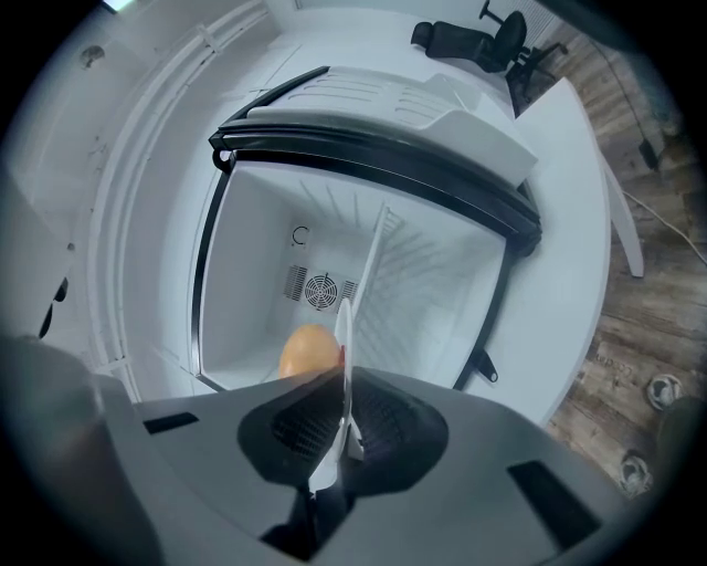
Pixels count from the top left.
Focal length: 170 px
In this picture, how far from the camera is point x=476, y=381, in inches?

about 8.0 in

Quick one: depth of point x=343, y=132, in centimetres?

about 13.4 cm

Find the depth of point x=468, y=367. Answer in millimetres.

about 203 mm

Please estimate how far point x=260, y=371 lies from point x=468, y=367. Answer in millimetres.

about 378 mm

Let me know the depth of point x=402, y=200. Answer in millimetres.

about 192 mm

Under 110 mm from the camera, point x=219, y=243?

no

